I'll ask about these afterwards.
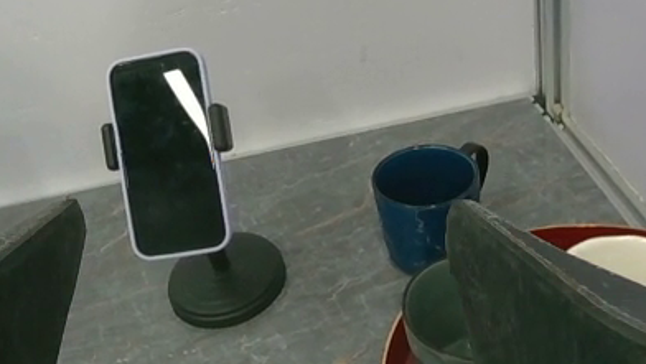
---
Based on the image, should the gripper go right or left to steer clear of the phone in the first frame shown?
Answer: right
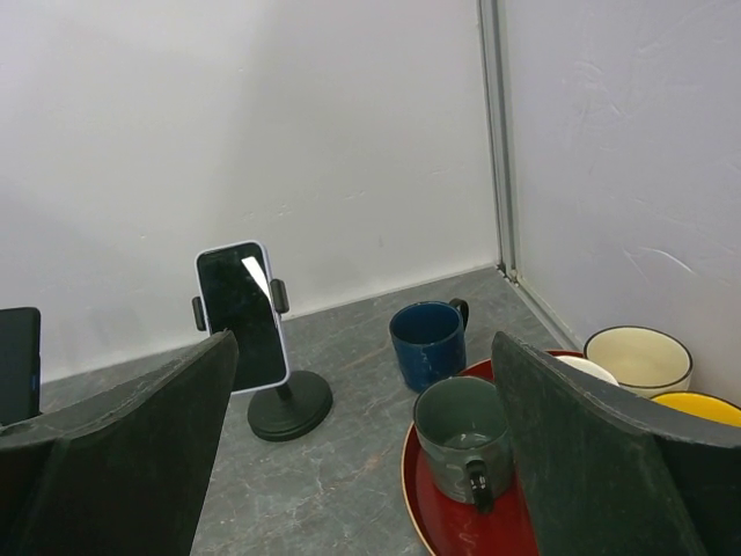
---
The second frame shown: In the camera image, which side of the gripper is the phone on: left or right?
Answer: left
